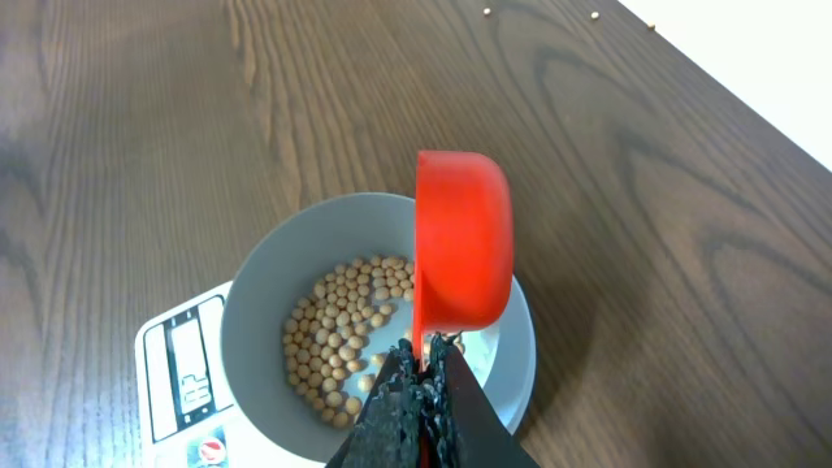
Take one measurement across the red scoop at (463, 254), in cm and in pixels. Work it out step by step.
True size: about 2.6 cm
Opposite edges: (415, 254), (512, 254)
Size in pixels = 512 - 415 = 97 px
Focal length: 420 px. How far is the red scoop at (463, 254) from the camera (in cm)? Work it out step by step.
Depth = focal length * true size / size in pixels = 420 * 2.6 / 97 = 11.3 cm
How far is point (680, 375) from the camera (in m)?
0.233
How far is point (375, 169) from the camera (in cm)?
32.1
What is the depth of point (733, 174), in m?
0.293
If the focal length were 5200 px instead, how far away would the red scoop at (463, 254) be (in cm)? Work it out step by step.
Depth = focal length * true size / size in pixels = 5200 * 2.6 / 97 = 139.4 cm
